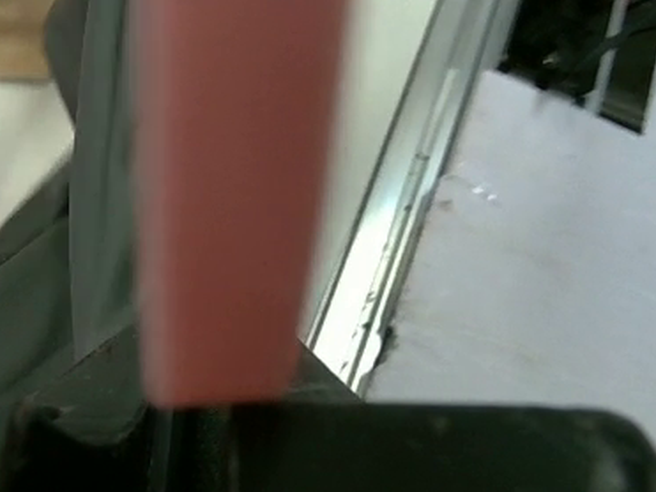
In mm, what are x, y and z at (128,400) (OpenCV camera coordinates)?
(-23, 18, 80)

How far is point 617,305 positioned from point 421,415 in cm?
47.7

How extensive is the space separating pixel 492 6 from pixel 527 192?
14.9 cm

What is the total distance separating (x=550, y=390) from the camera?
0.448 m

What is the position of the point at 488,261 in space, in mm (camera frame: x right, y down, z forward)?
(103, 9, 464)

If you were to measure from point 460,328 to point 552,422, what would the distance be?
419mm

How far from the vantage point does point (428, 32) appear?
1.670ft

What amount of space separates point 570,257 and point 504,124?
3.94 inches

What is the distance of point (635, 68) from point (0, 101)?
1.495ft

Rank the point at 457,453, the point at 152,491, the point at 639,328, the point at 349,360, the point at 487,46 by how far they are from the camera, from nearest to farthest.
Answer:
the point at 457,453, the point at 152,491, the point at 349,360, the point at 639,328, the point at 487,46

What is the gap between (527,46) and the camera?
0.517 m

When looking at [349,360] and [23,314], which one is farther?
[349,360]

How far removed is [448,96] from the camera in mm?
498

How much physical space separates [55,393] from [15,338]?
1.024 feet

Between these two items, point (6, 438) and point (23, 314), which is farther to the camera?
point (23, 314)

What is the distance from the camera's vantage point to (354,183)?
0.463 m

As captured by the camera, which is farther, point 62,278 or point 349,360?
point 349,360

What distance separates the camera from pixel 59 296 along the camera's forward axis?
14.54 inches

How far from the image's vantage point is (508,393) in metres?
0.442

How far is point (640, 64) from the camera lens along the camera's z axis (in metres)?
0.538

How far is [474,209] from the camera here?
18.61 inches

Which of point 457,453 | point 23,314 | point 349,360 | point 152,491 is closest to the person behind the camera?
point 457,453

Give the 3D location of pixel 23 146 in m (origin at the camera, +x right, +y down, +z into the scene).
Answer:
(-0.196, -0.064, 0.426)
